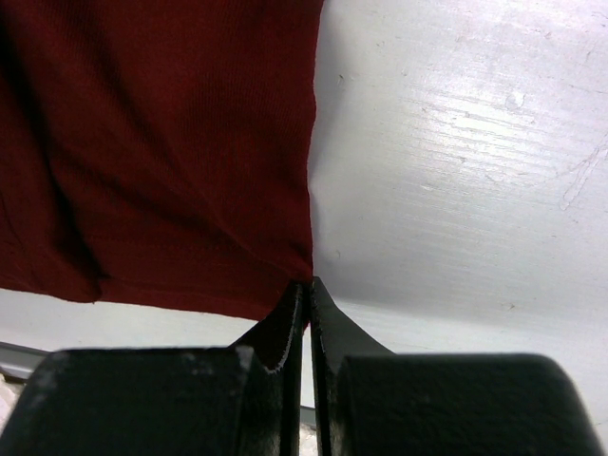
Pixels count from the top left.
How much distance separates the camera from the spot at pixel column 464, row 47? Around 0.098 meters.
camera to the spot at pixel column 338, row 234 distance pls Around 0.138 meters.
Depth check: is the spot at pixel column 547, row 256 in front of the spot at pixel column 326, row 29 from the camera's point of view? No.
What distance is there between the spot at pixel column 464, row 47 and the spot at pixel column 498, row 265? Around 0.076 meters.
